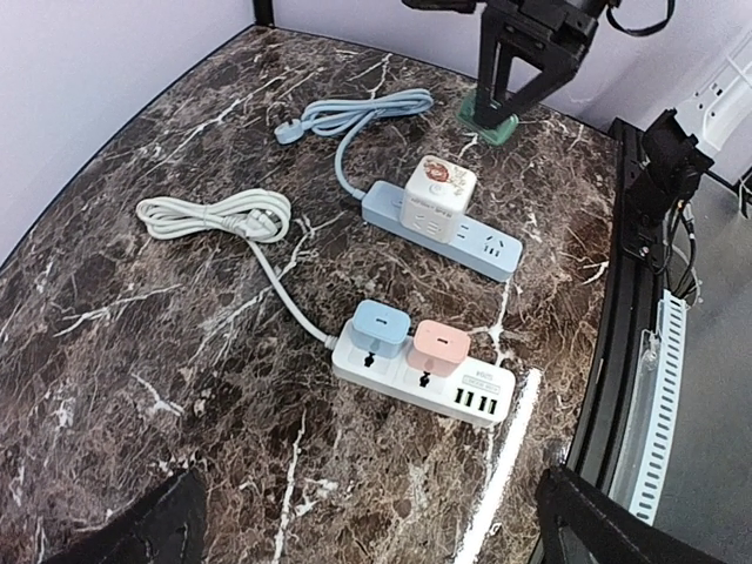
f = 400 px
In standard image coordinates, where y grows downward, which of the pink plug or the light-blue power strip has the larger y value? the pink plug
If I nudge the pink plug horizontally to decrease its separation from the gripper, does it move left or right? left
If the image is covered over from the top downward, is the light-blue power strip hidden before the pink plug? yes
